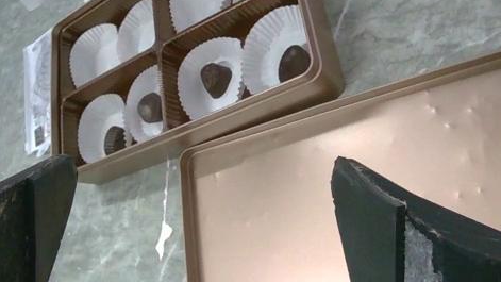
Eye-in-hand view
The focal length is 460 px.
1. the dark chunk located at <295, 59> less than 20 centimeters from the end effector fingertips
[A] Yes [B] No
B
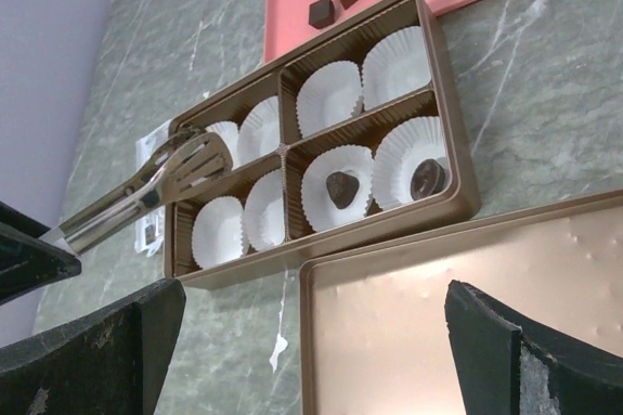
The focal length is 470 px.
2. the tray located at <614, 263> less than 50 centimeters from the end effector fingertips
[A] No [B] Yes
B
